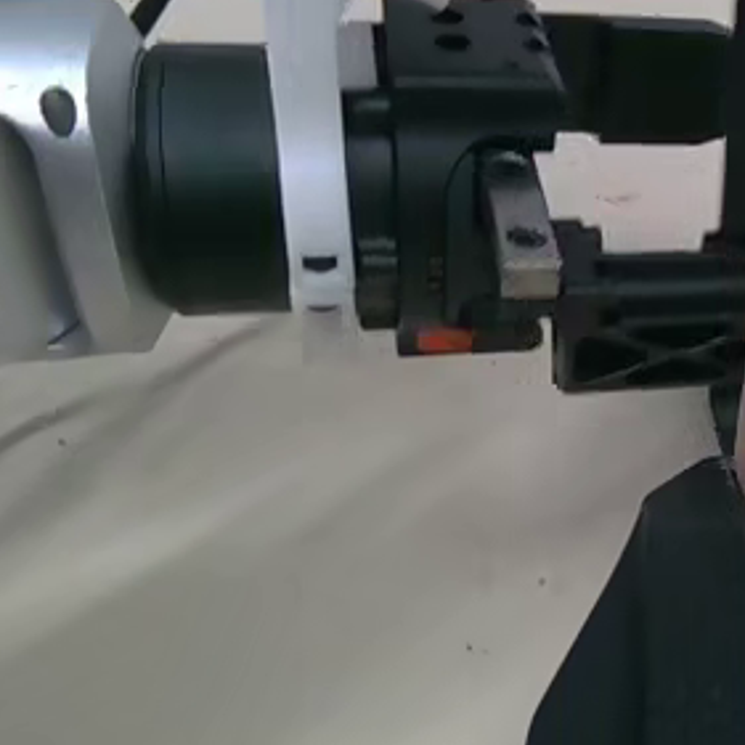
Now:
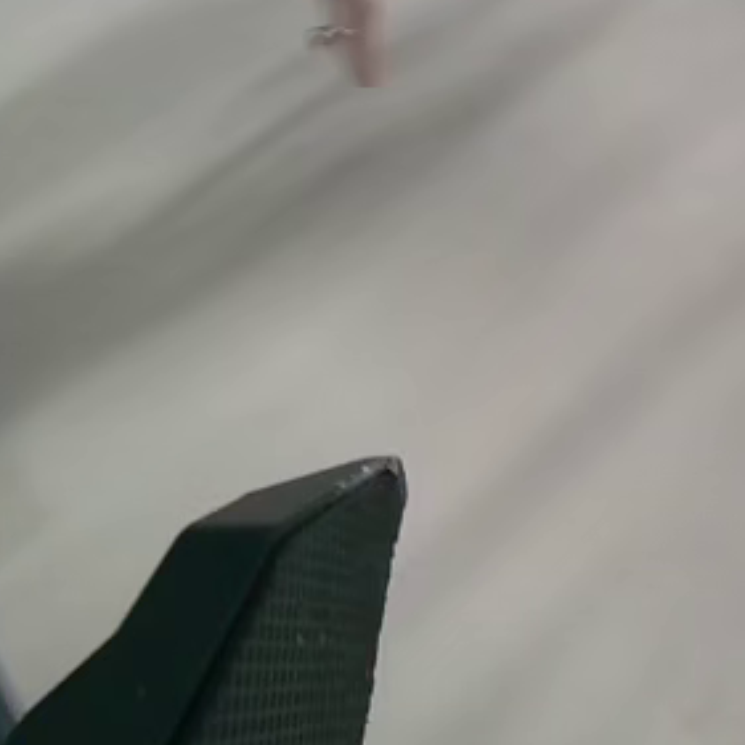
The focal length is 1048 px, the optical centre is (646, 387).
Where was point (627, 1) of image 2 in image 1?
hidden
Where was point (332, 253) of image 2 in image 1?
[85, 598]
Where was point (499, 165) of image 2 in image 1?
[316, 514]
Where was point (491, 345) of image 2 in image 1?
out of view
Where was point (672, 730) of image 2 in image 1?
out of view
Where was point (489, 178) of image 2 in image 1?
[300, 530]
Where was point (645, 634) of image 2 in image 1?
out of view
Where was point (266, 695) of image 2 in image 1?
on the gripper
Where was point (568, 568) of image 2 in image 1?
out of view
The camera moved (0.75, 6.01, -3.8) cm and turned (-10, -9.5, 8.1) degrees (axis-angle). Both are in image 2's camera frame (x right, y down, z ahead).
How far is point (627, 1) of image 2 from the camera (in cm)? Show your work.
In image 1: hidden, so can't triangulate
Estimated depth ~ 34.5 cm
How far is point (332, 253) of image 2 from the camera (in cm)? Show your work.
In image 1: (85, 598)
Lens distortion: too large to triangulate
Estimated depth ~ 30.9 cm
